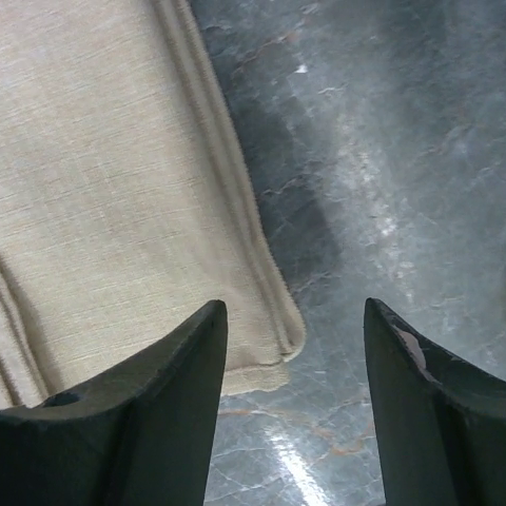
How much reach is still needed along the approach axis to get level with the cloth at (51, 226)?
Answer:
1 inch
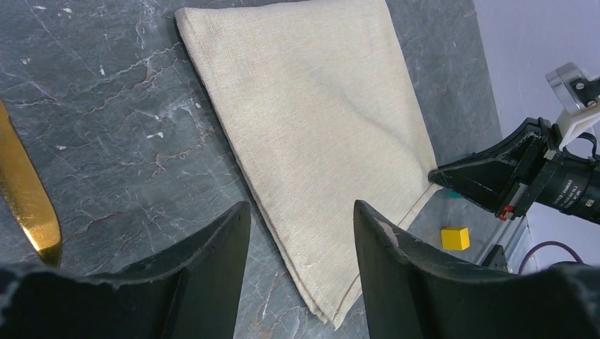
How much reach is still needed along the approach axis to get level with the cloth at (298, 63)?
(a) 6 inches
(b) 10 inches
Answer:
(a)
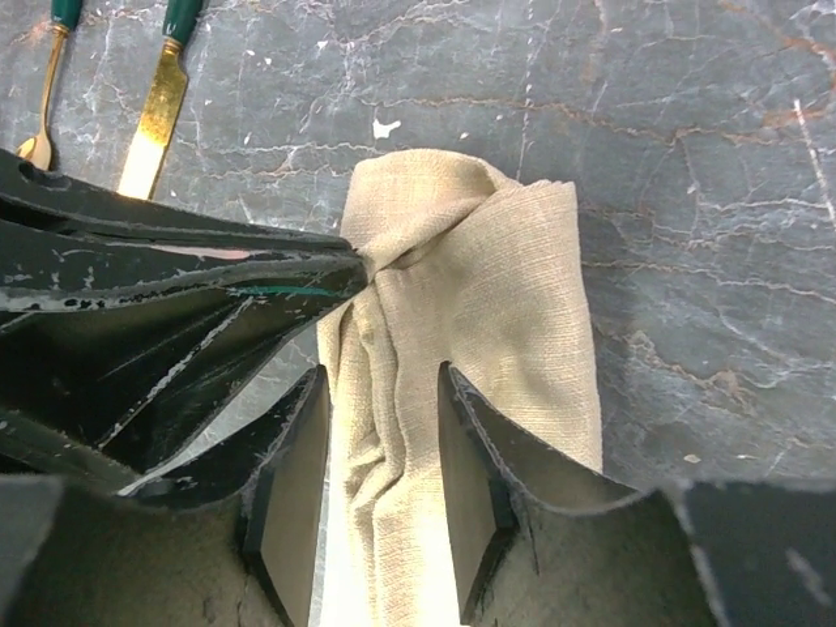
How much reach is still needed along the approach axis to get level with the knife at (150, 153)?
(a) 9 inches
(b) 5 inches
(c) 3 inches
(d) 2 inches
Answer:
(b)
